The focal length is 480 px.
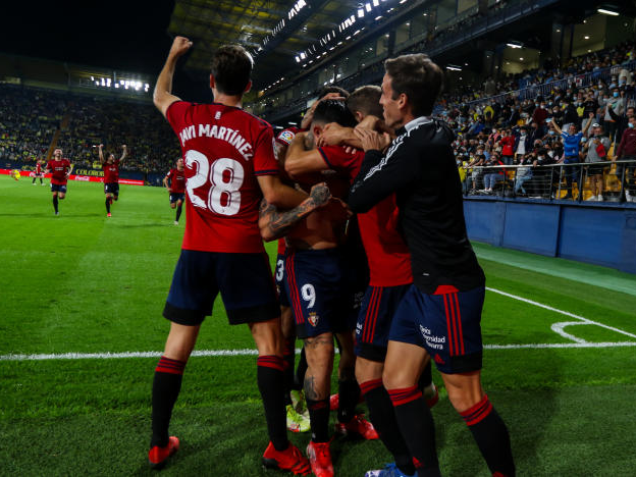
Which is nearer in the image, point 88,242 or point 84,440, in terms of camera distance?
point 84,440

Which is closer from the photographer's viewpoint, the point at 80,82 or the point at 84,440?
the point at 84,440

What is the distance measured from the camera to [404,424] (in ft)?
7.41

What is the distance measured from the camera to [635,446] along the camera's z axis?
3.12 metres

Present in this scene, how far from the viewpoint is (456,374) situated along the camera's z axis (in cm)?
210

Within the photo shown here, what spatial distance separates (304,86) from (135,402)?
55966 mm

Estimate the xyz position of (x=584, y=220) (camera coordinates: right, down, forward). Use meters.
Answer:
(6.65, -0.45, 11.80)

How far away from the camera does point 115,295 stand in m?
6.61

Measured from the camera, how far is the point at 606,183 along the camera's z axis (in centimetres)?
1116

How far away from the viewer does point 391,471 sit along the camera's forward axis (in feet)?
8.42

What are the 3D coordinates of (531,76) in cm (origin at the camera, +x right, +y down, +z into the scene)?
(1126, -852, 2496)

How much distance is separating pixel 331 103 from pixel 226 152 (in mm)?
648

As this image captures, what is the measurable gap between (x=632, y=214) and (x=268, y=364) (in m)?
10.8

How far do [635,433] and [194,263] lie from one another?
322cm

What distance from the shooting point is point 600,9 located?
79.7 feet

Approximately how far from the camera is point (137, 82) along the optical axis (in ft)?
223

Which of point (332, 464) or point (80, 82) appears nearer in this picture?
point (332, 464)

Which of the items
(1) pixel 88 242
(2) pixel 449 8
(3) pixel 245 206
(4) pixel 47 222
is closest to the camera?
(3) pixel 245 206

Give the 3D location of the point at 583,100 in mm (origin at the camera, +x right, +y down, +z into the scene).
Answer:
(8992, -4676, 16006)

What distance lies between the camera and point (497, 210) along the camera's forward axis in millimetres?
14737

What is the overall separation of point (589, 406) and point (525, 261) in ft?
29.5

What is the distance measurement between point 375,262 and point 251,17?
4119cm

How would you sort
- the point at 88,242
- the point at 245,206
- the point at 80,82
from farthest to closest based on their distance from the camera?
the point at 80,82
the point at 88,242
the point at 245,206
